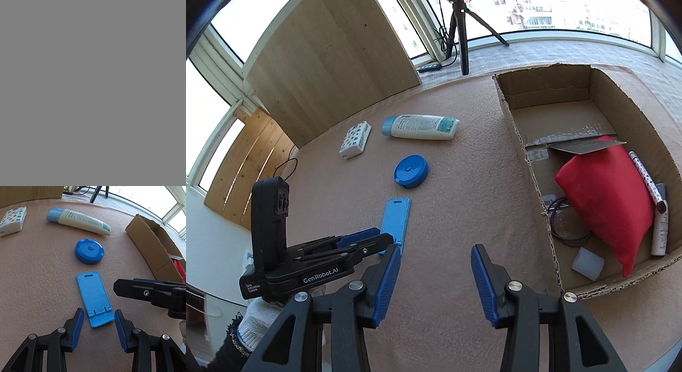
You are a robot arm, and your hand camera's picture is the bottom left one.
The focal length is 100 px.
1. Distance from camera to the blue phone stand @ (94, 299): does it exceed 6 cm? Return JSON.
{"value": true}
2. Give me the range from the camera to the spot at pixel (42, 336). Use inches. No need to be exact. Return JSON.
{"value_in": 3}
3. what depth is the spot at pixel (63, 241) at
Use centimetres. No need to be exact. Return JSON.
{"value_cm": 17}
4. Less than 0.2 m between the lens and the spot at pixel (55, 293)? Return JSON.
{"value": true}
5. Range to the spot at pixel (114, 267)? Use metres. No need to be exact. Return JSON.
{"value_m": 0.18}
